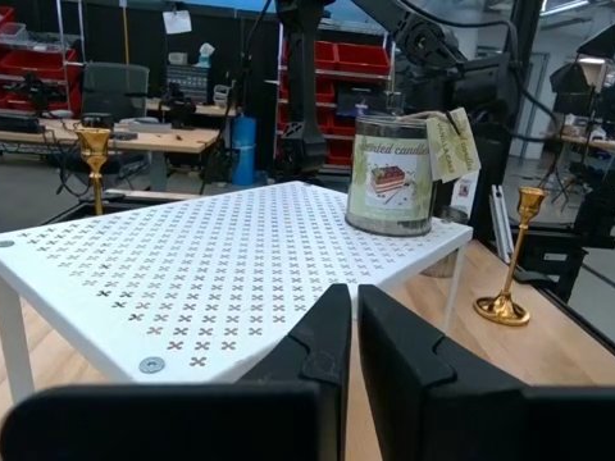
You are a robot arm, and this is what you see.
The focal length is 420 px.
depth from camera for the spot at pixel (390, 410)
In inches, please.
2.9 inches.
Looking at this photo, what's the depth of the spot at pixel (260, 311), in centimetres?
Somewhere near 21.1 centimetres.
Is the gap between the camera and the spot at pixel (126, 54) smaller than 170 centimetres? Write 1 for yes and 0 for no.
0
